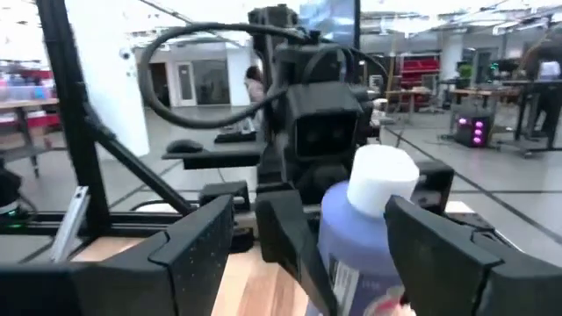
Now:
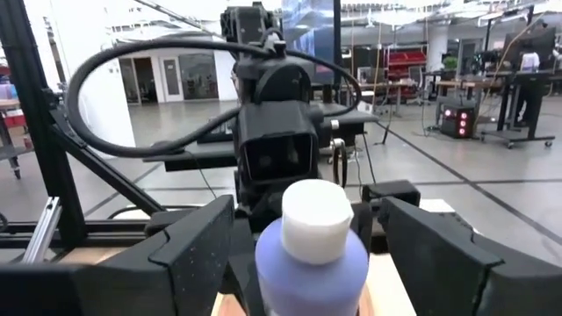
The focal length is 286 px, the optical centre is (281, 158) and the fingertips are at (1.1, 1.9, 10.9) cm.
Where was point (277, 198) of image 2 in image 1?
[323, 172]
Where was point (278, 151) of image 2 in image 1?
[325, 128]
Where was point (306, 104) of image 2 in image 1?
[349, 85]
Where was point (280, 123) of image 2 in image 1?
[330, 100]
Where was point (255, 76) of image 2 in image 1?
[294, 60]
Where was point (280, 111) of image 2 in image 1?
[328, 90]
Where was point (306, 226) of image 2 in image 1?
[376, 182]
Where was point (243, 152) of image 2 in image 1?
[293, 128]
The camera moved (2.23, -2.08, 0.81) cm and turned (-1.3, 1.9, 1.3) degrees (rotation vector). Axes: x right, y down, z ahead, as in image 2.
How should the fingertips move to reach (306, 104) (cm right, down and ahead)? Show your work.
Same point in image 1: (349, 85)
Lens distortion: small
With the camera's turn undone = (349, 85) rotated by (1.3, -1.9, -1.3) degrees = (338, 77)
Parallax in x = 338 - 306 = 32 px
Pixels from centre = 338 - 281 = 57 px
Depth = (focal length * move right - pixels from centre * move ahead) / parallax = (286 * 2.23 - 57 * 0.81) / 32 = (637.78 - 46.17) / 32 = 591.61 / 32 = 18.5 cm
Right of the camera = (x - centre x) * depth / focal length = (306 - 281) * 18.5 / 286 = 1.6 cm
Down from the camera = (y - centre y) * depth / focal length = (104 - 158) * 18.5 / 286 = -3.5 cm
Offset = (right, down, depth) - fingertips = (1.6, -3.5, 18.5) - (1.1, 1.9, 10.9) = (0.5, -5.4, 7.6) cm
Would closing now pinch that exact spot? no
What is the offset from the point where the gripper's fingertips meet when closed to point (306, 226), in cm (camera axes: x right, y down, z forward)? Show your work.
Same point in image 1: (376, 182)
Lens distortion: small
With the camera's turn undone = (376, 182) rotated by (1.3, -1.9, -1.3) degrees = (366, 173)
Parallax in x = 366 - 306 = 60 px
Pixels from centre = 366 - 281 = 85 px
Depth = (focal length * move right - pixels from centre * move ahead) / parallax = (286 * 2.23 - 85 * 0.81) / 60 = (637.78 - 68.85) / 60 = 568.93 / 60 = 9.5 cm
Right of the camera = (x - centre x) * depth / focal length = (306 - 281) * 9.5 / 286 = 0.8 cm
Down from the camera = (y - centre y) * depth / focal length = (226 - 158) * 9.5 / 286 = 2.3 cm
Offset = (right, down, depth) - fingertips = (0.8, 2.3, 9.5) - (1.1, 1.9, 10.9) = (-0.3, 0.4, -1.4) cm
Would closing now pinch that exact spot? yes
